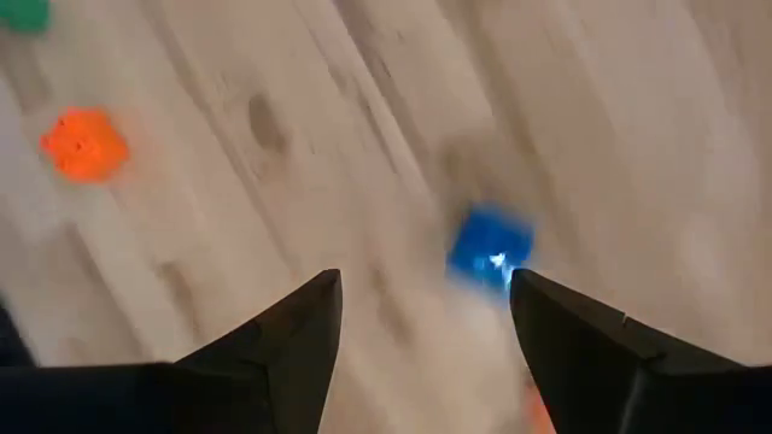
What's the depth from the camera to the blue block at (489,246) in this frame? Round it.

about 0.18m

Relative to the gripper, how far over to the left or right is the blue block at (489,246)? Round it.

0.03m right

